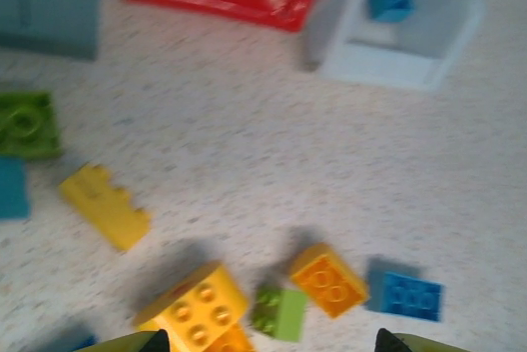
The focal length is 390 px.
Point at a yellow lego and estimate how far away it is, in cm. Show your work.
Location: (105, 205)
Endpoints: (75, 173), (141, 238)
Size in pixels = √((141 - 75)² + (238 - 173)²) = 93 px
True size ≈ 4.7 cm
Depth = focal length · true size / size in pixels = 390 · 4.7 / 93 = 19.7 cm
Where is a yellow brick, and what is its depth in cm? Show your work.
Location: (205, 304)
Endpoints: (173, 288), (215, 340)
Size in pixels = √((215 - 173)² + (340 - 288)²) = 67 px
True size ≈ 3.9 cm
Depth = focal length · true size / size in pixels = 390 · 3.9 / 67 = 22.7 cm
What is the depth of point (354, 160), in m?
0.320
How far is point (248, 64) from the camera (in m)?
0.284
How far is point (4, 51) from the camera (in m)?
0.215
